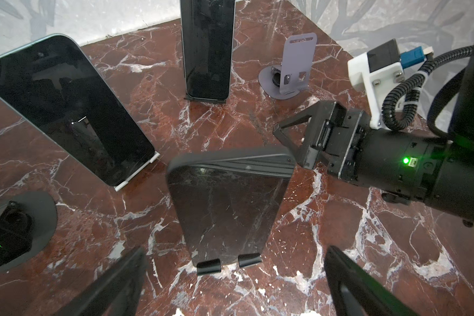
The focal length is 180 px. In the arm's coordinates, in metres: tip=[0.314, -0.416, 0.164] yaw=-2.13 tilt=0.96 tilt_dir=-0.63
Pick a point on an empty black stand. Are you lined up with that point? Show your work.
Empty black stand: pixel (227, 211)
Where the gripper would land, going straight down: (224, 258)
Gap right in the image ≈ -0.003 m
Gap up in the image ≈ 0.027 m
Image right, in the arm's axes = (cos(yaw), sin(yaw)) = (cos(-2.13), sin(-2.13)) = (-0.531, -0.848)
Image up, in the arm's axes = (-sin(yaw), cos(yaw)) = (0.848, -0.531)
Move = gap right × image right + gap up × image up = -0.003 × (-0.531, -0.848) + 0.027 × (0.848, -0.531) = (0.024, -0.012) m
Target = tip + move = (0.314, -0.416) + (0.024, -0.012) = (0.338, -0.428) m
Distance to move = √(0.024² + (-0.012)²) = 0.027 m
Lined up (within 0.02 m)? 0.027 ≥ 0.02, so no
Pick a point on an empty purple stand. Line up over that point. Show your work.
Empty purple stand: pixel (293, 69)
Where the gripper would land, going straight down: (224, 258)
Gap right in the image ≈ 0.112 m
Gap up in the image ≈ 0.261 m
Image right, in the arm's axes = (cos(yaw), sin(yaw)) = (cos(-2.13), sin(-2.13)) = (-0.531, -0.848)
Image up, in the arm's axes = (-sin(yaw), cos(yaw)) = (0.848, -0.531)
Move = gap right × image right + gap up × image up = 0.112 × (-0.531, -0.848) + 0.261 × (0.848, -0.531) = (0.162, -0.234) m
Target = tip + move = (0.314, -0.416) + (0.162, -0.234) = (0.476, -0.650) m
Distance to move = √(0.162² + (-0.234)²) = 0.285 m
Lined up before the move (within 0.02 m)? 0.285 ≥ 0.02, so no
